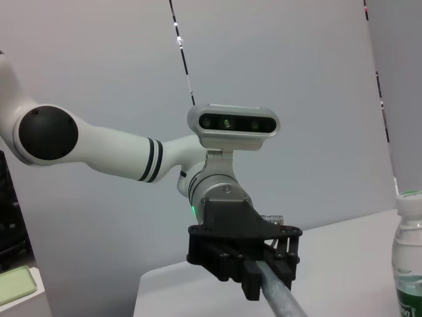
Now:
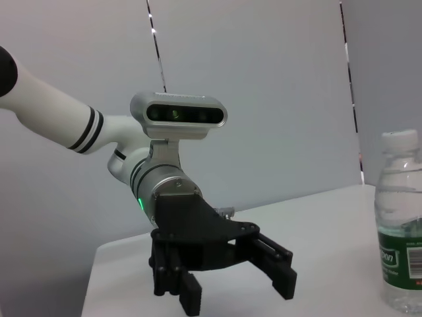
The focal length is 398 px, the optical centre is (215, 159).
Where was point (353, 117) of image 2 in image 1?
[387, 143]
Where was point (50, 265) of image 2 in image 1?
[100, 291]
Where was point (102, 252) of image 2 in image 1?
[146, 279]
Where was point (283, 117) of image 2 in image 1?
[315, 146]
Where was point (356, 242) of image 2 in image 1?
[386, 280]
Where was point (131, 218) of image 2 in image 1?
[171, 246]
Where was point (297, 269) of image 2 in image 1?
[325, 310]
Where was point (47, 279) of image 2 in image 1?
[98, 303]
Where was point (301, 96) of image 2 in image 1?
[333, 124]
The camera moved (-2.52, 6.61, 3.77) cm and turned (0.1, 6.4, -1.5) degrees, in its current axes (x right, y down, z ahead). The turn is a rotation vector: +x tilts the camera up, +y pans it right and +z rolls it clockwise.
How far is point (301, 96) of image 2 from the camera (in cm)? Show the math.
Same point in image 1: (333, 124)
Lens distortion: small
With the camera's turn undone = (333, 124) rotated by (-0.1, -6.4, 1.5) degrees = (287, 128)
Shift in y = 128 − 96 = 32 px
Pixels from centre = 128 − 159 = -31 px
Depth = (focal length × move down − pixels from centre × move ahead) ÷ shift = (398 × 6.61 − (-31) × 3.77) ÷ 32 = (2630.78 − (-116.87)) ÷ 32 = 2747.65 ÷ 32 = 85.9 cm
